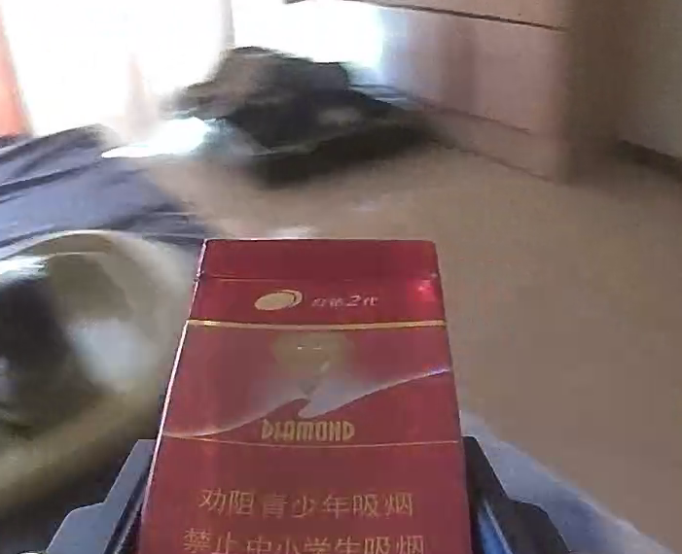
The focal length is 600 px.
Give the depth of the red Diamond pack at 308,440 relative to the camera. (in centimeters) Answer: 10.0 centimeters.
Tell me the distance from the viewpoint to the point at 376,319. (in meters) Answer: 0.118 meters.
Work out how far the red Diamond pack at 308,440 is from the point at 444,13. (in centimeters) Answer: 170.1 centimeters.
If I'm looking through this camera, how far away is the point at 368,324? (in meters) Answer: 0.118 meters.
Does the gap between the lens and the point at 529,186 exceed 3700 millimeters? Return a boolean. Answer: False
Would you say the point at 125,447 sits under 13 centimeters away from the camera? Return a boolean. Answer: False
